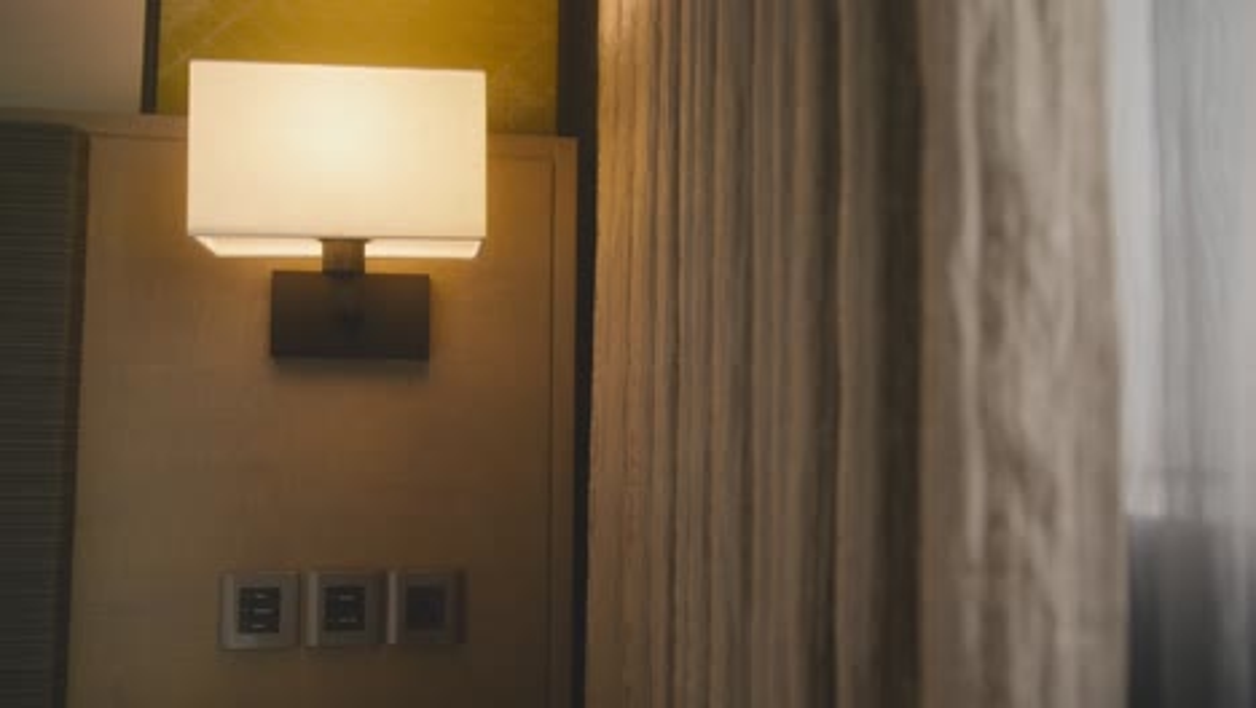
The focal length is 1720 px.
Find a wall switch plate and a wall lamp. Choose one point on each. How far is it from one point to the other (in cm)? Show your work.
Wall switch plate: pixel (344, 607), depth ≈ 192.6 cm
Wall lamp: pixel (339, 191), depth ≈ 179.7 cm
Difference in the image plane ≈ 45.4 cm
Depth difference = 192.6 - 179.7 = 12.9 cm
Straight-line distance = sqrt(difference in the image plane^2 + depth difference^2) = sqrt(45.4^2 + 12.9^2) = 47.2 cm
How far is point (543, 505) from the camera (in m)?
1.980
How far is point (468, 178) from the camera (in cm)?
182.3
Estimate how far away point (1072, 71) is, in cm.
102.7
